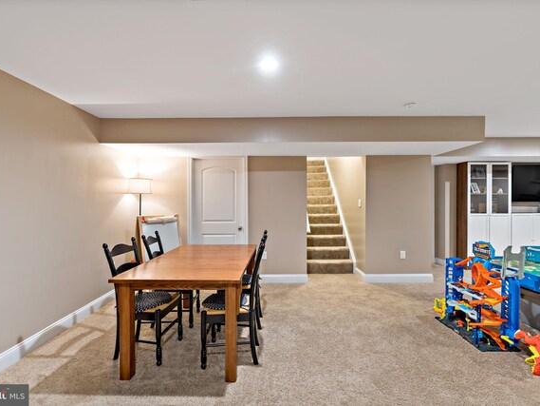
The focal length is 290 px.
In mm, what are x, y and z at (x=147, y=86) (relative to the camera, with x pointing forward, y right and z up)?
(2548, -1070, 1019)

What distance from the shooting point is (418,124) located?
11.5 ft

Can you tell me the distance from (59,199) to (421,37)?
3.32 meters

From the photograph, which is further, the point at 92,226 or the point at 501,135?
the point at 501,135

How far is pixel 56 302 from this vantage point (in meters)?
2.82

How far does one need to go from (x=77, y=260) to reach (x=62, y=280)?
28 cm

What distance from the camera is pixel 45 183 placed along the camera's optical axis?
267 centimetres

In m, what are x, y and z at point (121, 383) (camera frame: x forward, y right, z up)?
(2.07, -1.06, -1.28)

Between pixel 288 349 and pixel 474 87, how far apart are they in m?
2.81

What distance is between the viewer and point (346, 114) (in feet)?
11.3

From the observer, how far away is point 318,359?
240cm

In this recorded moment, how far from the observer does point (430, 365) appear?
7.62 ft

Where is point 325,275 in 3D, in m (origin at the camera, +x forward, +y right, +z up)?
(5.10, 0.97, -1.25)

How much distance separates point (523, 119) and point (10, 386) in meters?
5.68

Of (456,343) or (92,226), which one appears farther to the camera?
(92,226)

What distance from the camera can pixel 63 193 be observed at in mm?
2906

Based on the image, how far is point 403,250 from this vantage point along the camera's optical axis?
4.71m

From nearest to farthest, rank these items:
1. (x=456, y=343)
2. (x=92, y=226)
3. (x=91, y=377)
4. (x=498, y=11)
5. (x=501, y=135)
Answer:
1. (x=498, y=11)
2. (x=91, y=377)
3. (x=456, y=343)
4. (x=92, y=226)
5. (x=501, y=135)

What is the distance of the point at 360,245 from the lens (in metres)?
4.98

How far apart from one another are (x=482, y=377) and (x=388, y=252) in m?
2.61

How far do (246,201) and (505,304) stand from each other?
11.0 feet

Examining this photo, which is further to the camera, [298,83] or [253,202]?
[253,202]

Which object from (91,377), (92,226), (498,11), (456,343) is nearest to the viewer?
(498,11)
